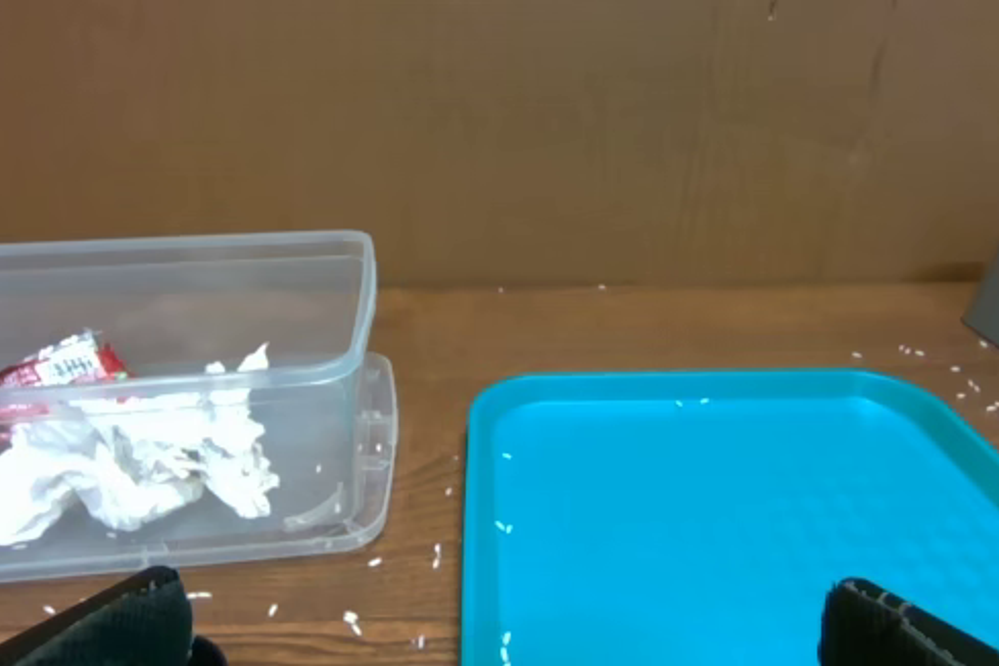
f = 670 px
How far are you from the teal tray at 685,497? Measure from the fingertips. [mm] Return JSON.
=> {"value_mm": 290}
